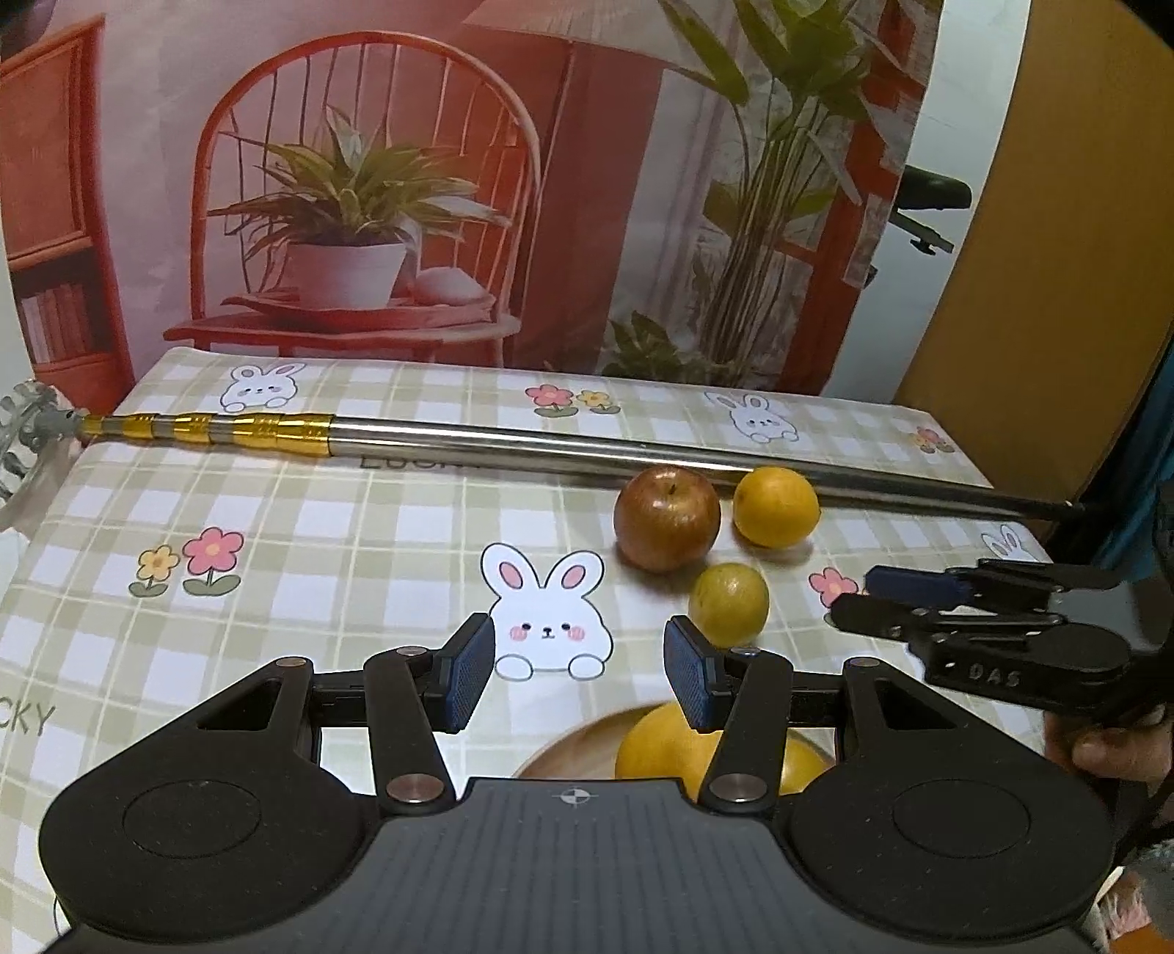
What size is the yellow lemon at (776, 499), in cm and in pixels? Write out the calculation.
True size: about 5.4 cm
Edges: (776, 467), (776, 548)
Size in the image = 548 - 467 = 81 px
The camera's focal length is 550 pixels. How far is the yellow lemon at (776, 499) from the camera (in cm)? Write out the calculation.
Depth = focal length * true size / size in the image = 550 * 5.4 / 81 = 36.7 cm
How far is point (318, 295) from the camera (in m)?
0.571
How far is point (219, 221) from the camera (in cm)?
46.9
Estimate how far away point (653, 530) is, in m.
0.307
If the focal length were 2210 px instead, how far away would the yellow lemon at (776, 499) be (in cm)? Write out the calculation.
Depth = focal length * true size / size in the image = 2210 * 5.4 / 81 = 147.3 cm
